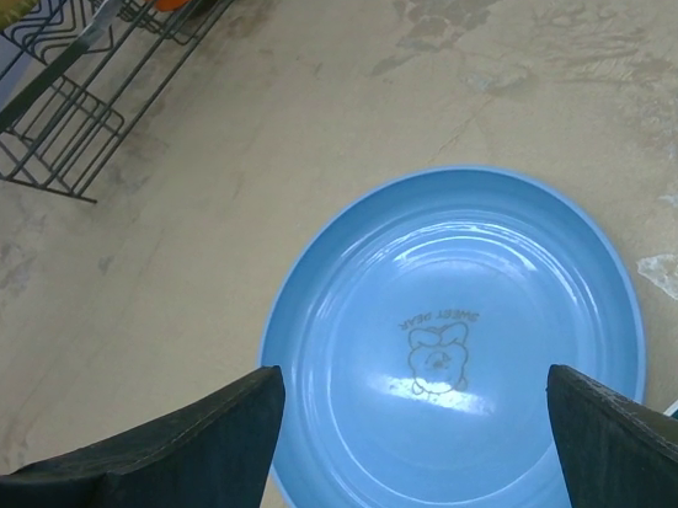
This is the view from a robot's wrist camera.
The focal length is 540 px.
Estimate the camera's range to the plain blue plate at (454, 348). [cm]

About 27.1 centimeters

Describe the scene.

A shiny blue plate lies on a worn, beige surface between two dark gripper fingers. A dark wire rack or basket is partly visible in the upper left corner, with something orange and something yellowish by it.

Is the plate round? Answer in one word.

Yes

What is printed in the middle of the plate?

A bear drawing with lettering

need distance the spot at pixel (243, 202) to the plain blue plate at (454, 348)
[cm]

About 20.7 centimeters

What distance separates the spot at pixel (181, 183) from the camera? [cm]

About 45.5 centimeters

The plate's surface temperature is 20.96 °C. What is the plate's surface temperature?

20.96 °C

